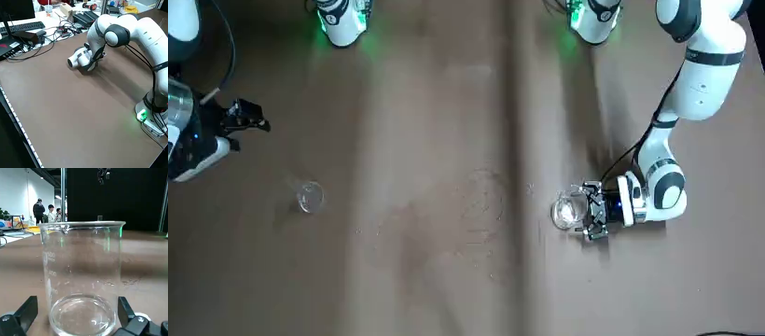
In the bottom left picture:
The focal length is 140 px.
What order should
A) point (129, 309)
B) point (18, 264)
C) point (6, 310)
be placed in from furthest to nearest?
point (18, 264)
point (6, 310)
point (129, 309)

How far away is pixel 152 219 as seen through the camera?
5.157 feet

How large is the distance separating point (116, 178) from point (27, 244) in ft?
4.35

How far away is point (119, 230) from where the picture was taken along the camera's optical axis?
0.14 meters

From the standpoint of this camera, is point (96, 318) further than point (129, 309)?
Yes

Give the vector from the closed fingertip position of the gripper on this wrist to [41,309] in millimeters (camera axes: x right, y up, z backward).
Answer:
(-53, -28, -35)

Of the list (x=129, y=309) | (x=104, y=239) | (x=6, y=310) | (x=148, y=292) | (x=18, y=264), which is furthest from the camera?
(x=18, y=264)

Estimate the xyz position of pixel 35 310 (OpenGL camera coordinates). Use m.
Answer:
(-0.049, -0.059, -0.137)

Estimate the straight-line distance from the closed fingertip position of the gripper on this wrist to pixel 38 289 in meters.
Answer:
0.12

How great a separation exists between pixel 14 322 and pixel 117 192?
5.449 feet

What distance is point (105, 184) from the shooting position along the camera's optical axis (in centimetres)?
151.6

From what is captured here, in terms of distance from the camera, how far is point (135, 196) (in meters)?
1.53

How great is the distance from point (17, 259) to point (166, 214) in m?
1.64

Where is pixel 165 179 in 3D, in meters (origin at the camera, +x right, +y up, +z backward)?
(0.880, 0.785, -1.457)

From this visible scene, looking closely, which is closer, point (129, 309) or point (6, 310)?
point (129, 309)

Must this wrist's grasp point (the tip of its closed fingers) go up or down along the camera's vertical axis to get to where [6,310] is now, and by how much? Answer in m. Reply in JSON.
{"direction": "down", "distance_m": 0.028}

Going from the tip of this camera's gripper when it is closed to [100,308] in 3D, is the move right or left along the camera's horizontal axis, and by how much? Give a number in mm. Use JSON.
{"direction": "right", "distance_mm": 25}

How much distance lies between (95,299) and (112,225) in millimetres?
84

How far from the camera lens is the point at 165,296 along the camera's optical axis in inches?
9.19

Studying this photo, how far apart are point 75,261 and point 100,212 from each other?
5.090 feet

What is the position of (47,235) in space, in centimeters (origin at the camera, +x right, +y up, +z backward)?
(-3.5, 1.6, -13.2)

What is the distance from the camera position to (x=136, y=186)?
4.915 ft

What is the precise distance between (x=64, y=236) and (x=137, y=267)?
296 millimetres

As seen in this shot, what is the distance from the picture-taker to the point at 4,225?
1.12 metres

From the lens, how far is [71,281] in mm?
144

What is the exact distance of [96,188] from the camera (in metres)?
1.53

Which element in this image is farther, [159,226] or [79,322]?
[159,226]
